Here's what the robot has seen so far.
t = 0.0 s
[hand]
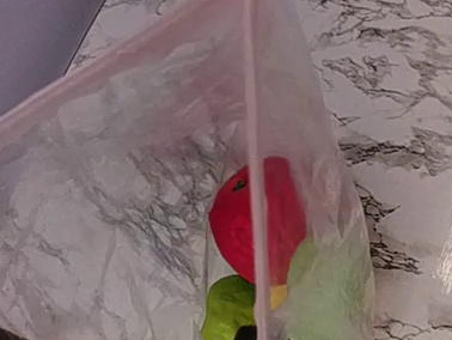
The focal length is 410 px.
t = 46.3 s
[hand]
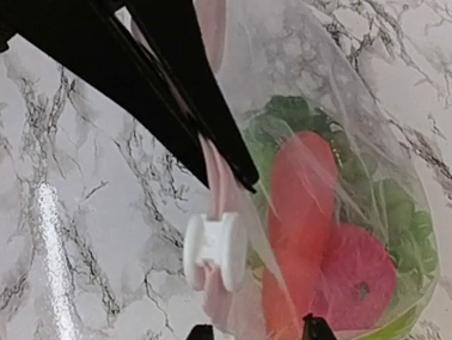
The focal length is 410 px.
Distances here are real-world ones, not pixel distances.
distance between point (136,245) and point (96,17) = 31 cm
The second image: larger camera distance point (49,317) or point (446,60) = point (446,60)
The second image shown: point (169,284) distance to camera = 36 cm
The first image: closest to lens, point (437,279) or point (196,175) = point (437,279)
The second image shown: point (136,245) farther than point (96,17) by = 29 cm
